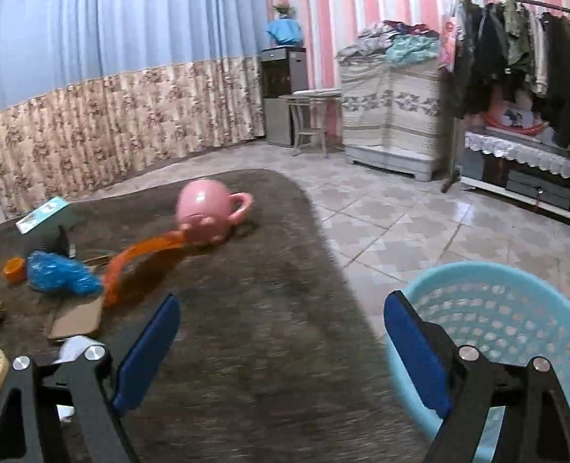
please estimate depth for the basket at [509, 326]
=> Approx. 278 millimeters
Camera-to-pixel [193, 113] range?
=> Approx. 2507 millimeters
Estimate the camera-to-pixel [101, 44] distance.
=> Approx. 1642 millimeters
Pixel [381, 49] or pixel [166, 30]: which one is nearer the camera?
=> Pixel [381, 49]
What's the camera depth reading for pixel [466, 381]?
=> Approx. 59 millimeters
